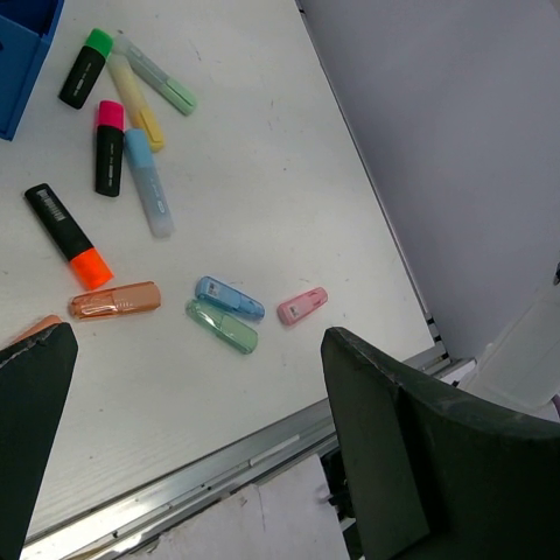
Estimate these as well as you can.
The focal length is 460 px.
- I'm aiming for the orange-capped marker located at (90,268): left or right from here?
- Left.
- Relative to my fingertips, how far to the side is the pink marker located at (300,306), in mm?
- 107 millimeters right.
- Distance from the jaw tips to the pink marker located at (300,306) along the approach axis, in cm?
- 24.2 centimeters.
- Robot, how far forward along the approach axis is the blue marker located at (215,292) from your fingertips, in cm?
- 21.4 centimeters.
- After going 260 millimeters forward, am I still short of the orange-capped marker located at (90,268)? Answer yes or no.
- No.
